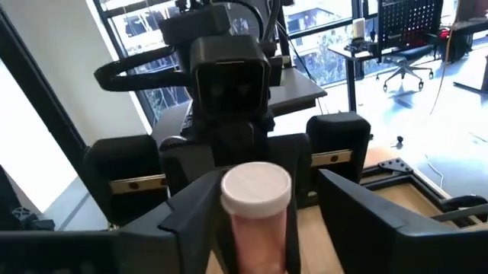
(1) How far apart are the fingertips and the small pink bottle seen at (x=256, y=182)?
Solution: 0.013 m
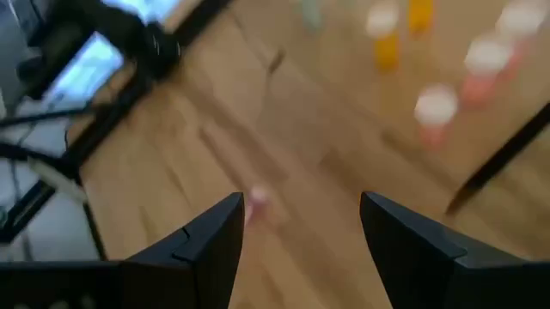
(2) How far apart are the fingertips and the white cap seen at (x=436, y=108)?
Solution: 0.362 m
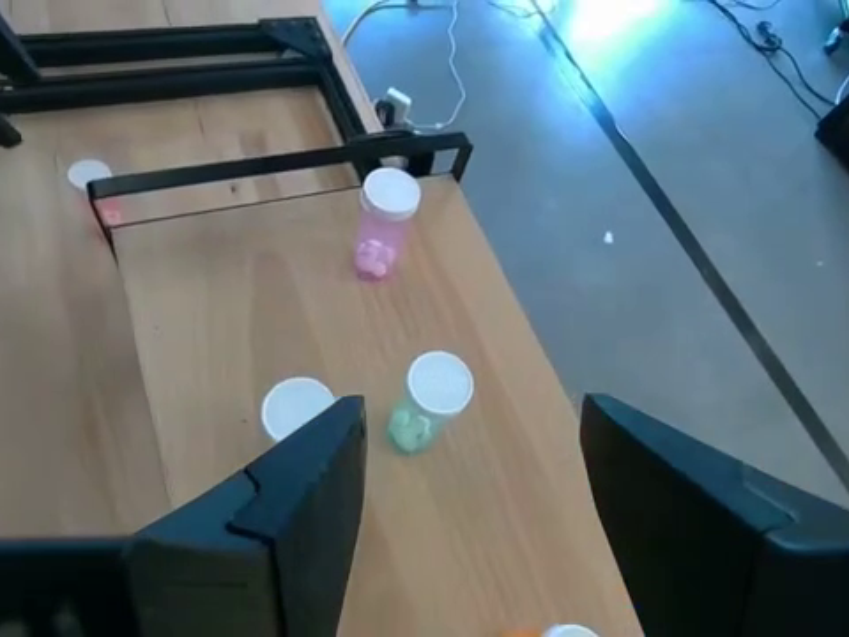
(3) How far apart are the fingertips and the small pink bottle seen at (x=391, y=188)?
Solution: 0.176 m
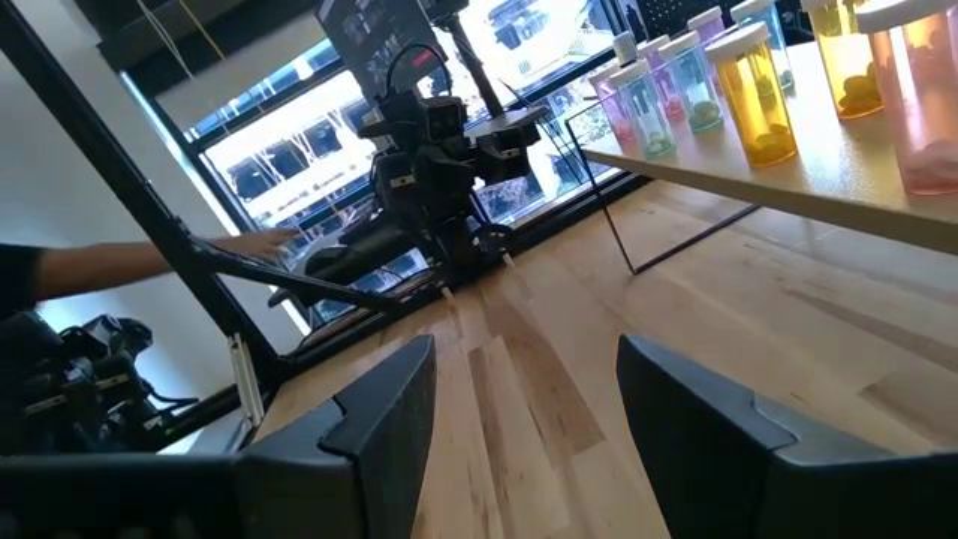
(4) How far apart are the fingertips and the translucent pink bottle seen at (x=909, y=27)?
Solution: 0.148 m
